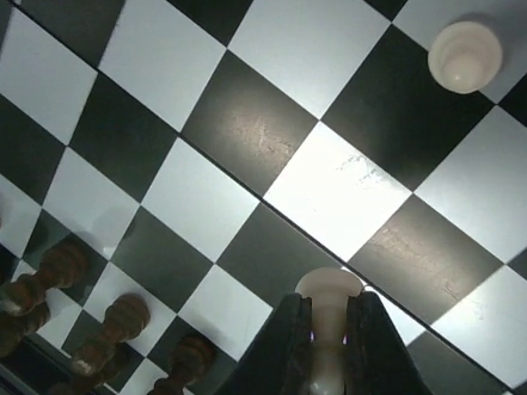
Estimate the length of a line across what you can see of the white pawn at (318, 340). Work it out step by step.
True size ≈ 2.4 cm
Opposite edges: (310, 388), (332, 268)
Apparent size = √((332 − 310)² + (388 − 268)²) = 122 px
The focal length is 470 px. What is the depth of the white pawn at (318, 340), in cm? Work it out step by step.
Depth = focal length × true size / apparent size = 470 × 2.4 / 122 = 9.2 cm
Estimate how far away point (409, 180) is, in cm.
12.4
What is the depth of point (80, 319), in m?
0.187
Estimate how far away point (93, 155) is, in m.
0.153
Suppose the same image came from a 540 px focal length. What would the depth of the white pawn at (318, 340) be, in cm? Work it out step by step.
Depth = focal length × true size / apparent size = 540 × 2.4 / 122 = 10.6 cm
